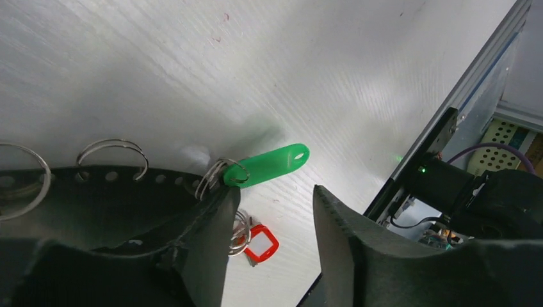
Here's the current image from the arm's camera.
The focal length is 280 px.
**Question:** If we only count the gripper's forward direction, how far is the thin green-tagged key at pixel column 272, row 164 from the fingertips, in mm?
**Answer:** 6 mm

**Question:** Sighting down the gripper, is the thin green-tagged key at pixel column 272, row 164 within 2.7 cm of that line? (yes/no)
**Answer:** Yes

